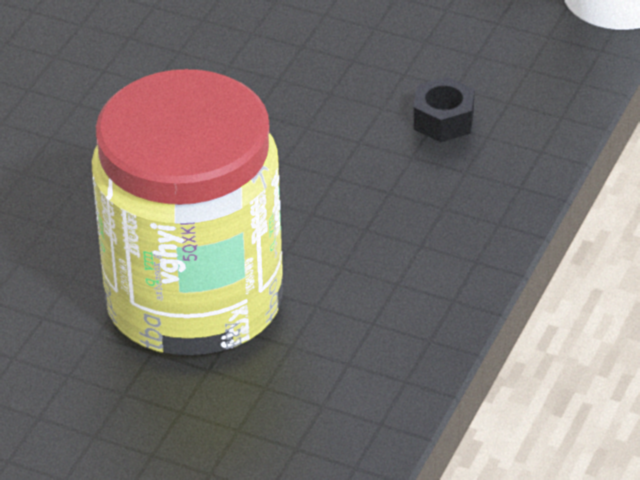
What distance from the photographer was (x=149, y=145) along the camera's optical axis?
1.084 m

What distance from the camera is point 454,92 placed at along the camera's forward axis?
124.0 cm

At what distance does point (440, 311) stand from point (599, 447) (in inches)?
42.85

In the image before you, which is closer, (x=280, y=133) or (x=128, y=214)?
(x=128, y=214)

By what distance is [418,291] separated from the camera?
1164mm

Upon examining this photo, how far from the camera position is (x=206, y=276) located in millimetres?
1102

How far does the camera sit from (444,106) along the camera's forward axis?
1248 mm

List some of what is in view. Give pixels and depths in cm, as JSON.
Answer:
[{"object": "jar", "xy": [188, 212], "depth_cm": 108.2}]

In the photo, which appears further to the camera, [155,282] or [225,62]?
[225,62]

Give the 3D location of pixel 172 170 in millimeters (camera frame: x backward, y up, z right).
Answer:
(-1074, 27, -57)

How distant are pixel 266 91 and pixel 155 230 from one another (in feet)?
0.621

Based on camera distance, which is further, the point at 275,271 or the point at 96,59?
the point at 96,59

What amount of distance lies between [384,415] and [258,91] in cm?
20.8

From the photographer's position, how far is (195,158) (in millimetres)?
1078

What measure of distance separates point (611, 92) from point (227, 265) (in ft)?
0.784

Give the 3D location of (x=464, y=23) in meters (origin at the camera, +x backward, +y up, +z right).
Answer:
(-1.293, 0.100, 0.067)

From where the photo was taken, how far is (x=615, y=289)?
92.59 inches

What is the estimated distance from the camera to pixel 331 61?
1275mm
